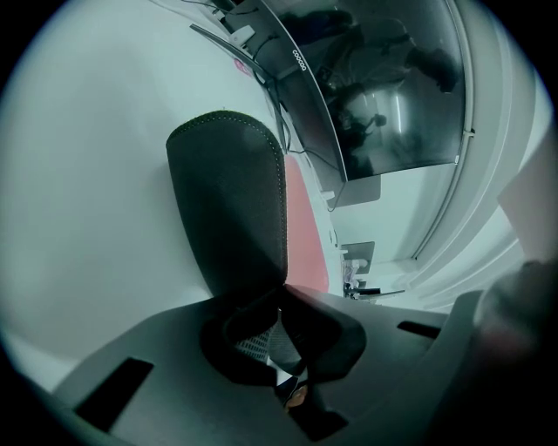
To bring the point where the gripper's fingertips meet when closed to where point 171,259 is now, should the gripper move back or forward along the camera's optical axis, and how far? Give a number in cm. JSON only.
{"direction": "back", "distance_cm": 2.9}

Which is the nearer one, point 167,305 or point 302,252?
point 167,305

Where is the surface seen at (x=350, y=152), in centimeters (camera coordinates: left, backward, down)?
(-17.5, -28.2, -17.0)

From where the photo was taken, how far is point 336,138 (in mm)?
264

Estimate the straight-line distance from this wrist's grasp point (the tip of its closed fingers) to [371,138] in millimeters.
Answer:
343

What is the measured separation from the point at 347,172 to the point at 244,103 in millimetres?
298

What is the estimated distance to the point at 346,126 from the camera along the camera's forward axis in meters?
0.24

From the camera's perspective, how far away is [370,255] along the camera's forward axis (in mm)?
920

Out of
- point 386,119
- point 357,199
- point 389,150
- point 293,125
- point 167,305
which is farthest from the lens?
point 357,199

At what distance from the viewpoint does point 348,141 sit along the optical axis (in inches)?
10.32

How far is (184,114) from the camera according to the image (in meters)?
0.09

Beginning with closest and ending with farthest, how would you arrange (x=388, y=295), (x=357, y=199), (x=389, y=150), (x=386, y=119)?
(x=386, y=119), (x=389, y=150), (x=357, y=199), (x=388, y=295)

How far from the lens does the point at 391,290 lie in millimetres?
2223

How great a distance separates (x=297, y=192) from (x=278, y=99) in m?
0.23

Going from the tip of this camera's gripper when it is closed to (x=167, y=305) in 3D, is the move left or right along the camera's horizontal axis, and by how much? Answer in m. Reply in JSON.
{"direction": "left", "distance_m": 0.087}

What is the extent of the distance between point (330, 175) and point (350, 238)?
1.06 metres

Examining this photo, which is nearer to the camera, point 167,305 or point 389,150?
point 167,305

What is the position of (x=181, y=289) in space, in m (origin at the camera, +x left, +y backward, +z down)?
(0.075, -0.082, 0.053)

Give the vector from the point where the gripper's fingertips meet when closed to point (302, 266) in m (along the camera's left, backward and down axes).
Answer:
(-0.047, -0.180, 0.052)

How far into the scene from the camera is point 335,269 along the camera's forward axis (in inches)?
27.10

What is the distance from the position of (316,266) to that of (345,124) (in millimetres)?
370

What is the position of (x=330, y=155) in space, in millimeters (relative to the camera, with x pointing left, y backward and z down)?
(-173, -398, -218)

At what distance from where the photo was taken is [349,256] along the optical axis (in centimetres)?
99.7

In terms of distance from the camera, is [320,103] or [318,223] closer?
[320,103]

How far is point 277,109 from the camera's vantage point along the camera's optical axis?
0.24 m

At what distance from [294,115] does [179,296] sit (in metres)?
0.48

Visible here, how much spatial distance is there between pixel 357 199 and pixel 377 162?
11.29 inches
